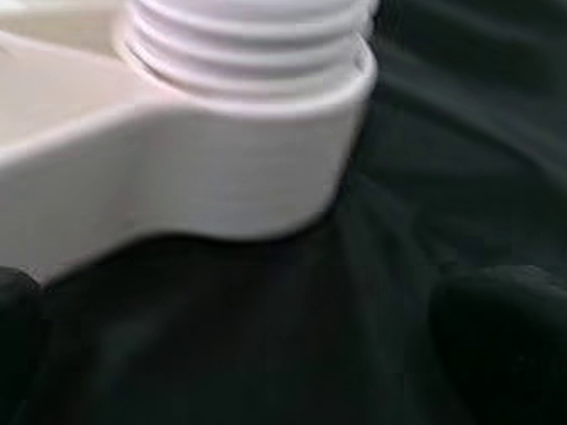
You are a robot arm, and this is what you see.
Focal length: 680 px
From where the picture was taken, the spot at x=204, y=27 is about 11.2 cm away.
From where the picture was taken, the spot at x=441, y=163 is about 18.1 cm away.
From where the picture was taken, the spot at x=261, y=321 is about 12.7 cm away.
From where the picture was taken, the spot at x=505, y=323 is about 8.8 cm away.
